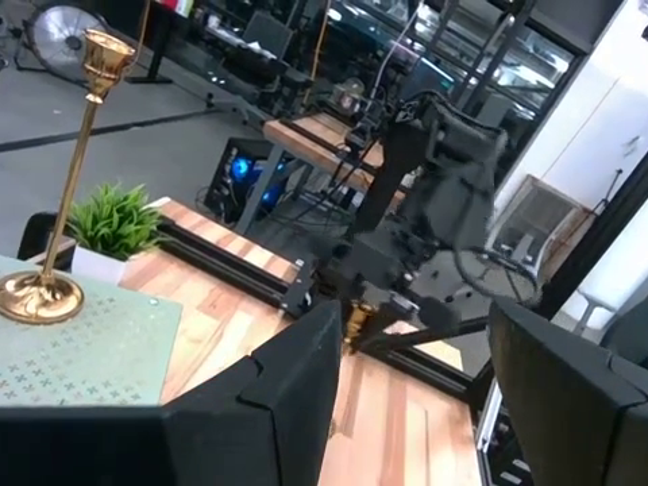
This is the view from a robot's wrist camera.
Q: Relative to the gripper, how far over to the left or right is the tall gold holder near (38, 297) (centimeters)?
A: left 30.6
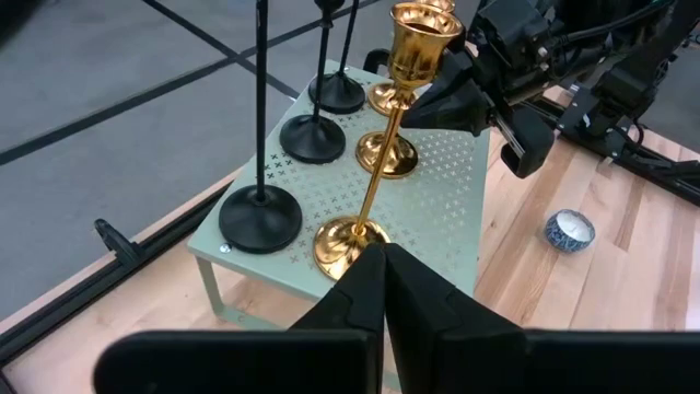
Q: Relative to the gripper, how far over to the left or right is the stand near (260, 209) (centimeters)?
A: left 8.4
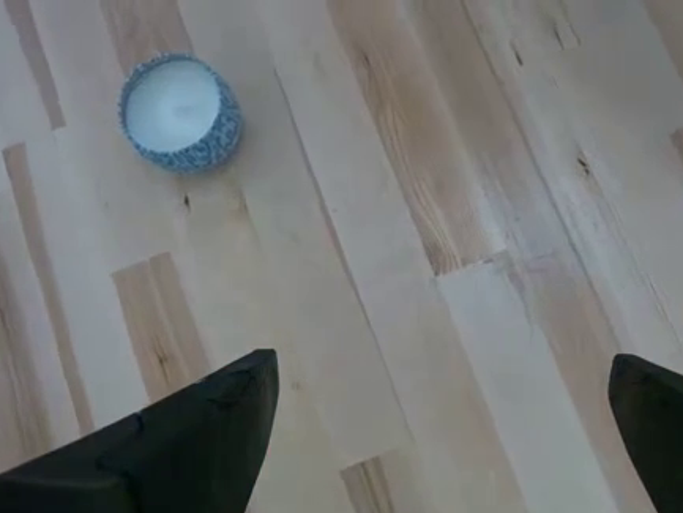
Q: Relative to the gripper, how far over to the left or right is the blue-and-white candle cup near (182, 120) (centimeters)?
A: left 12.9
